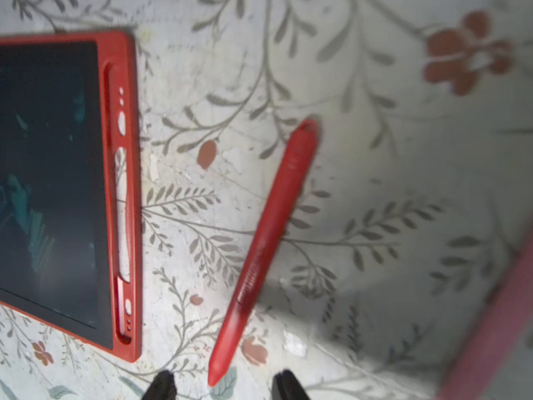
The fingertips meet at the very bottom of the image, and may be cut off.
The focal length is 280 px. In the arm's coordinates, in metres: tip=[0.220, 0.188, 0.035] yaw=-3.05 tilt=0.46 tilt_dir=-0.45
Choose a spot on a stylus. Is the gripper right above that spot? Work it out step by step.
Stylus: pixel (266, 245)
Spot straight below the gripper: (254, 339)
Offset right in the image ≈ 0.004 m
Offset up in the image ≈ 0.040 m
Image right, in the arm's axes = (cos(yaw), sin(yaw)) = (cos(-3.05), sin(-3.05)) = (-0.996, -0.091)
Image up, in the arm's axes = (-sin(yaw), cos(yaw)) = (0.091, -0.996)
Move = offset right × image right + offset up × image up = 0.004 × (-0.996, -0.091) + 0.040 × (0.091, -0.996) = (0.000, -0.040) m
Target = tip + move = (0.220, 0.188) + (0.000, -0.040) = (0.220, 0.148) m
Length of the move = √(0.000² + (-0.040)²) = 0.040 m
Lined up (within 0.02 m)? 0.040 ≥ 0.02, so no
